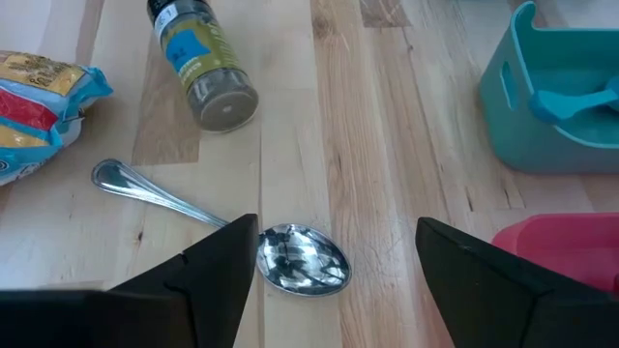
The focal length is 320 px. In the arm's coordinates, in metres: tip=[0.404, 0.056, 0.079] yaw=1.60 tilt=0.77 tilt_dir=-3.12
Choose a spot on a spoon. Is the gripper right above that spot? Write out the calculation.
Spoon: at (290, 256)
Spot straight below the gripper: (327, 260)
Error right in the picture ≈ -0.021 m
Error up in the picture ≈ 0.003 m
Picture right, in the arm's axes = (cos(yaw), sin(yaw)) = (cos(1.60), sin(1.60)) = (-0.029, 1.000)
Picture up, in the arm's axes = (-sin(yaw), cos(yaw)) = (-1.000, -0.029)
Move = error right × picture right + error up × picture up = -0.021 × (-0.029, 1.000) + 0.003 × (-1.000, -0.029) = (-0.002, -0.021) m
Target = tip + move = (0.404, 0.056) + (-0.002, -0.021) = (0.402, 0.035) m
Distance to move = √((-0.002)² + (-0.021)²) = 0.021 m
Lined up (within 0.02 m)? 0.021 ≥ 0.02, so no
